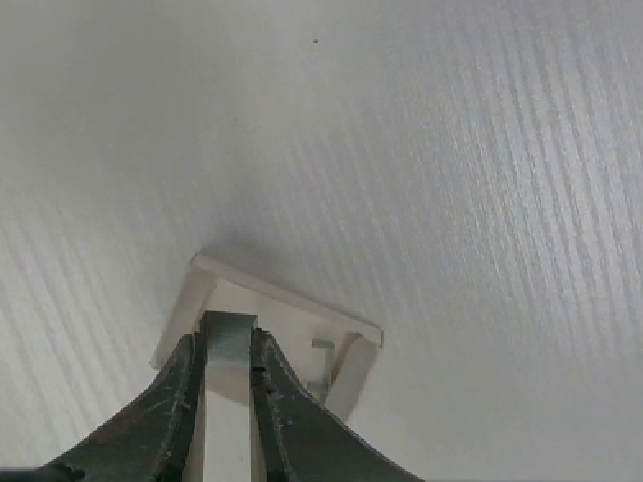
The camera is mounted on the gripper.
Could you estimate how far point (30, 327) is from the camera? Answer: 173 millimetres.
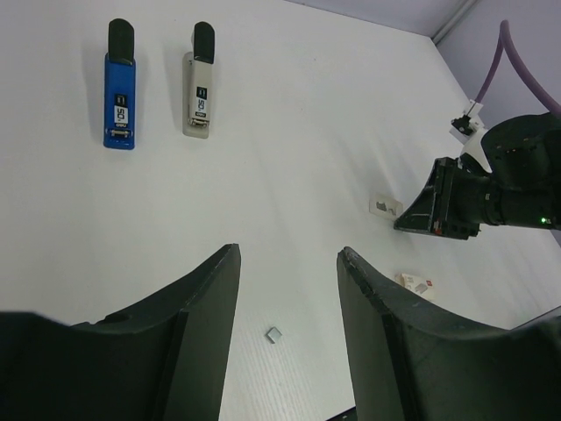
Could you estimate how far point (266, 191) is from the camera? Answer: 445 millimetres.
